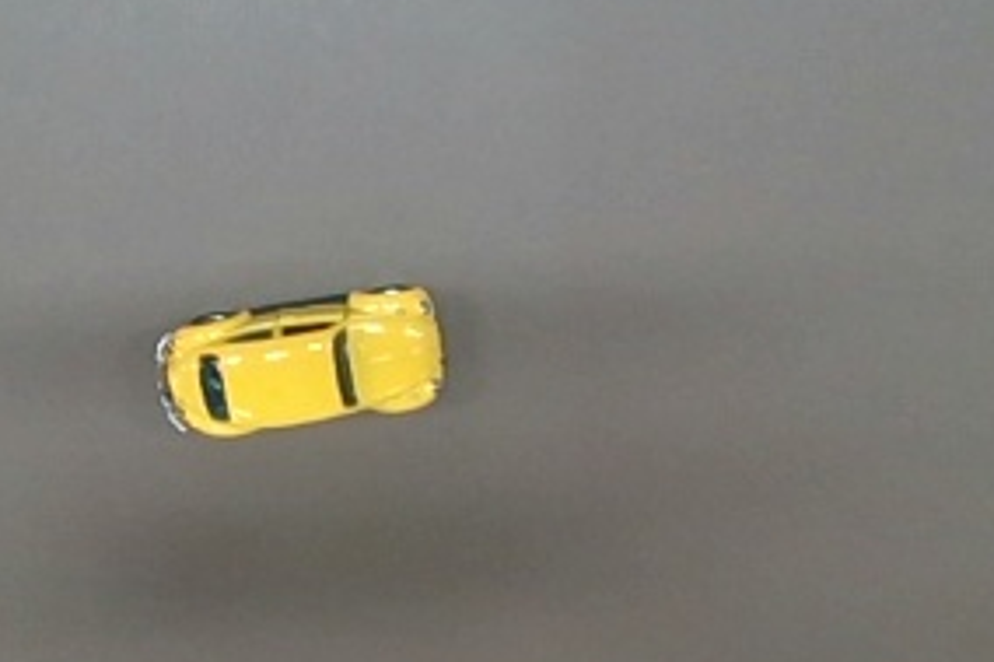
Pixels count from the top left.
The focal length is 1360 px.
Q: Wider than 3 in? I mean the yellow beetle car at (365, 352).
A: No
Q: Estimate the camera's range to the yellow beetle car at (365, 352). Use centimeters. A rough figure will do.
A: Approximately 51 cm.
